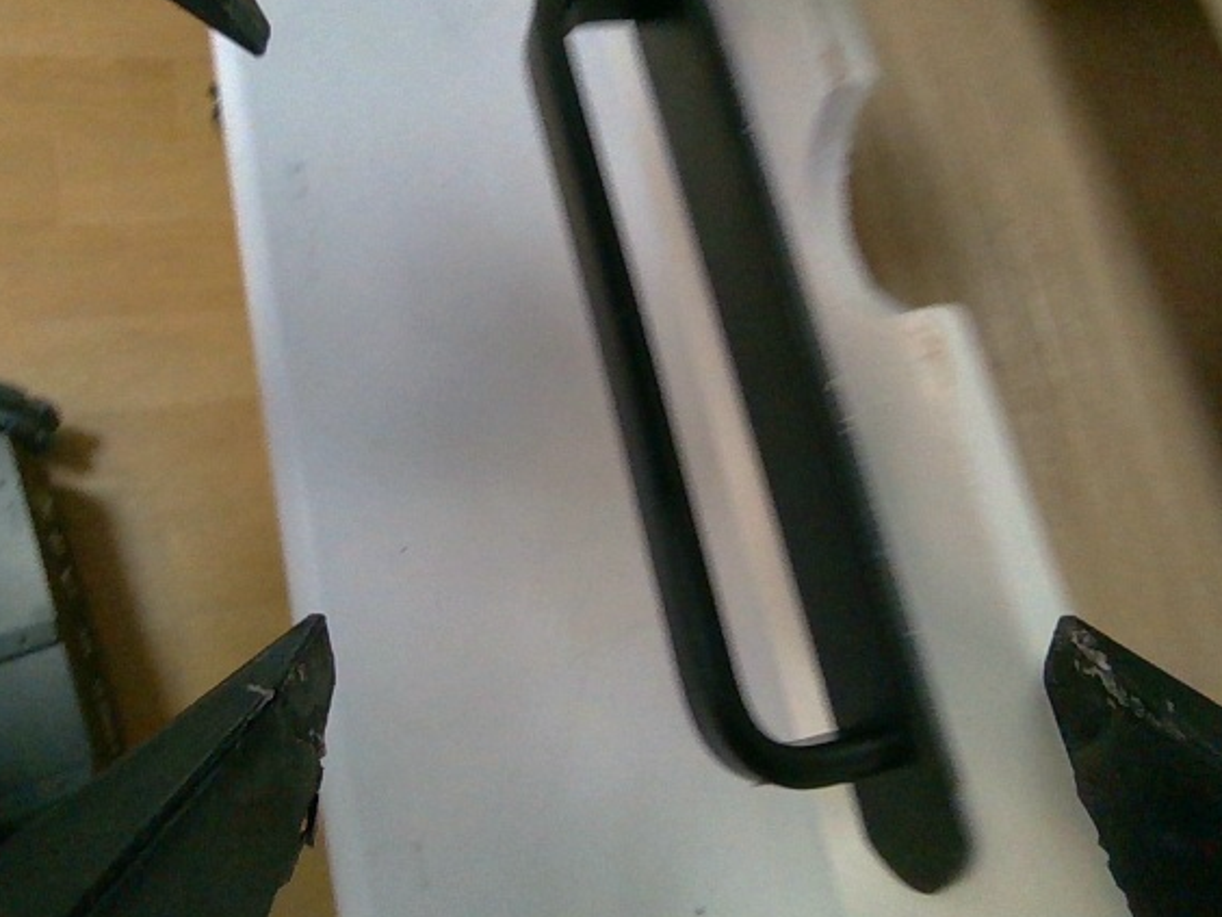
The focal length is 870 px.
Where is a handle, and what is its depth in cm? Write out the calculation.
Position in the image: (885, 748)
Edge pixels: (626, 450), (831, 387)
Size in pixels = √((831 - 626)² + (450 - 387)²) = 214 px
Actual size ≈ 3.8 cm
Distance from the camera = focal length · actual size / size in pixels = 870 · 3.8 / 214 = 15.4 cm
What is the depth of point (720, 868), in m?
0.29
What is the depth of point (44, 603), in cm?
76.3
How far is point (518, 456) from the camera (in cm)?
32.0
